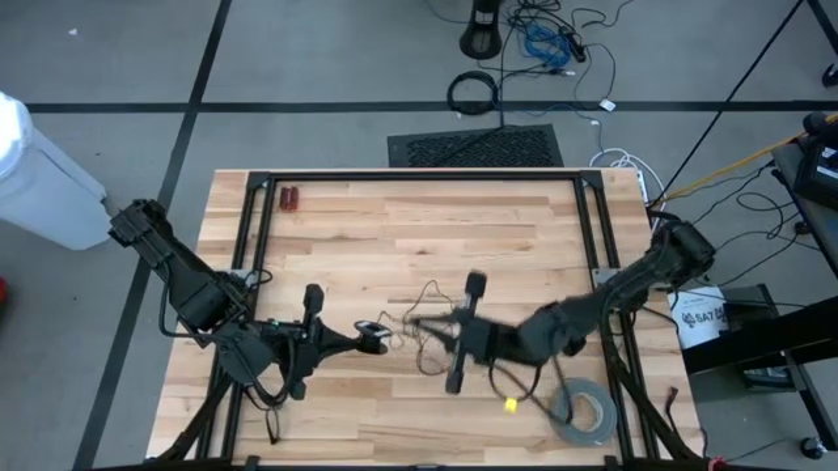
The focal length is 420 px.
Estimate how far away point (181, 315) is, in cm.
57.8
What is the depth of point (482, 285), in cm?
62.6
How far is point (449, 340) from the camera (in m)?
0.61
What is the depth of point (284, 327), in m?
0.64
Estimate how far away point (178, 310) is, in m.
0.58
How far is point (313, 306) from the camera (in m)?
0.63
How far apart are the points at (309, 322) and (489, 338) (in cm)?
28.5
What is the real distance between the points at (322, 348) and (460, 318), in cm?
23.3
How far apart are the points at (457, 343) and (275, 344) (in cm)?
27.3
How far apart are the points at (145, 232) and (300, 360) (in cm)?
31.5
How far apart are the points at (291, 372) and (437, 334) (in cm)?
21.7
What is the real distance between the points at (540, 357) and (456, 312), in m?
0.13
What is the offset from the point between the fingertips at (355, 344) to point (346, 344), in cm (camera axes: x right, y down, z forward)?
-1.3, -0.4, -1.6
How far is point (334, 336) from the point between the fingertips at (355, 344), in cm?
4.6
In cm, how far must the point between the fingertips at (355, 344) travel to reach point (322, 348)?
5.7
